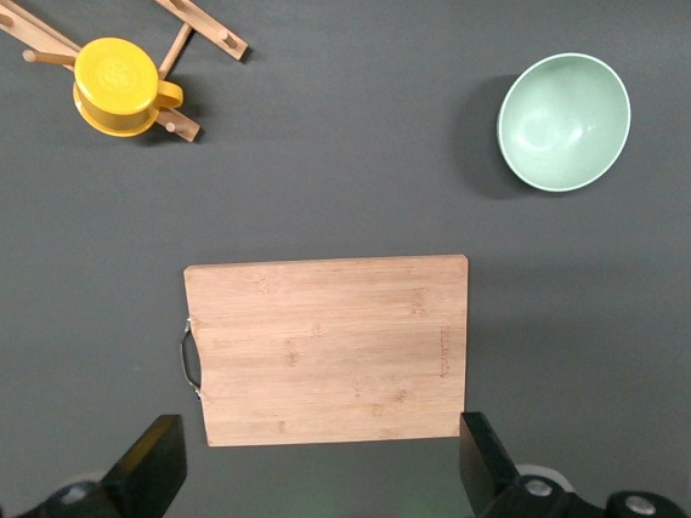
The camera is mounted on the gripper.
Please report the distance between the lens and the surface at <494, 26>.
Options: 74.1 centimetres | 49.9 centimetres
49.9 centimetres
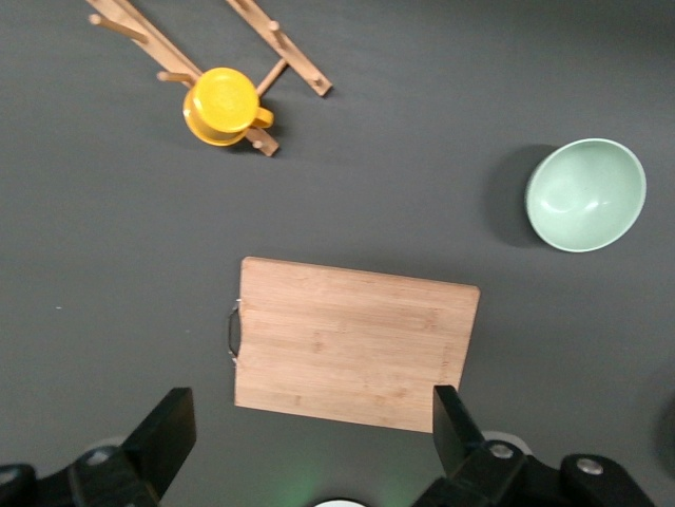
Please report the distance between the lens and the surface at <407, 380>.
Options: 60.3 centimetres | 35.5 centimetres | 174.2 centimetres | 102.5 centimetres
60.3 centimetres
